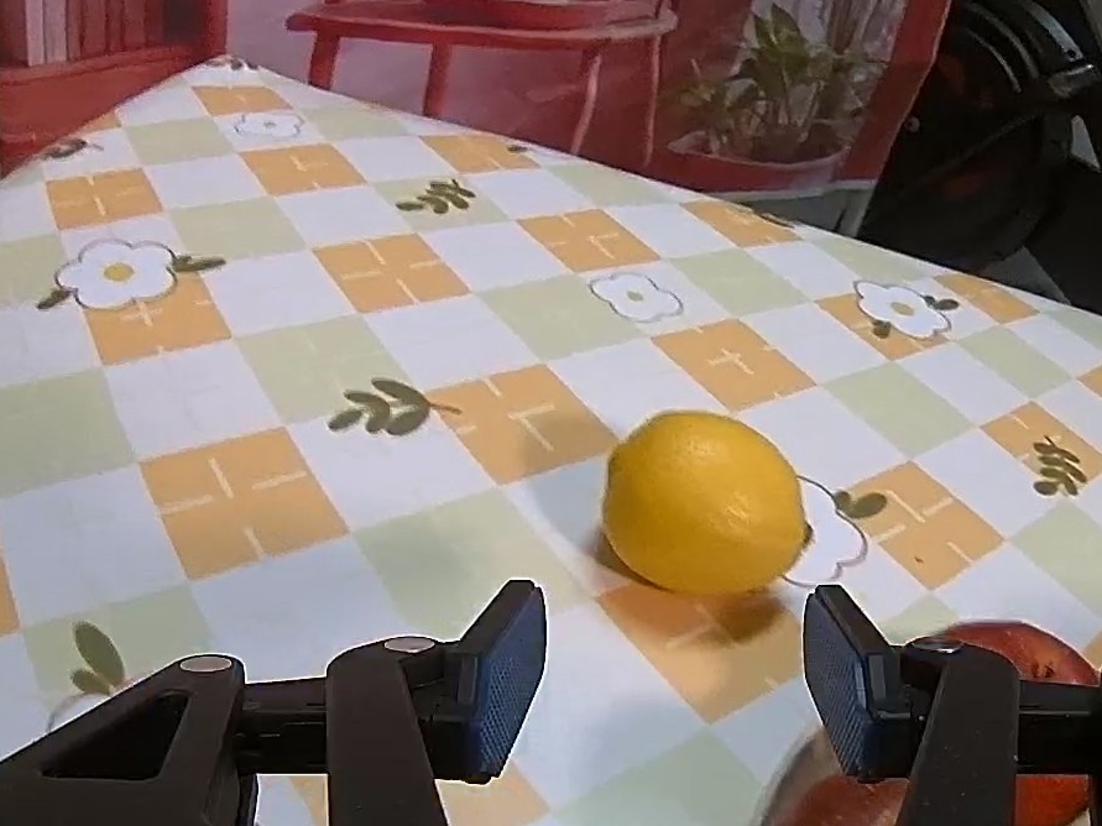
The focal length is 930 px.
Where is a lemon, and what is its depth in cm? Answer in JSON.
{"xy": [704, 512], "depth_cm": 27.0}
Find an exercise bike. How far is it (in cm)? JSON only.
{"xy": [986, 183], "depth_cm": 141.8}
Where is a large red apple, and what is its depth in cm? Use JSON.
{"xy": [1048, 803], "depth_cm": 20.1}
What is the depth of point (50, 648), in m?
0.213
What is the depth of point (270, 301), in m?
0.365
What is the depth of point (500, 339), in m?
0.386
